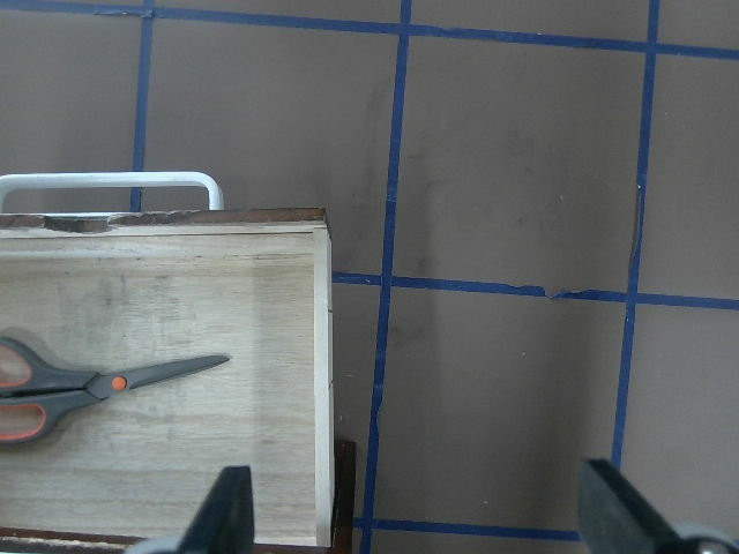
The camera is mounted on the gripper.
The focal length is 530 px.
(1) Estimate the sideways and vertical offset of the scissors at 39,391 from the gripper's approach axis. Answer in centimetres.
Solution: The gripper should go 25.1 centimetres to the left and 4.4 centimetres down.
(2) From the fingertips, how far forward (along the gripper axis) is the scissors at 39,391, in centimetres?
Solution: Approx. 22.0 centimetres.
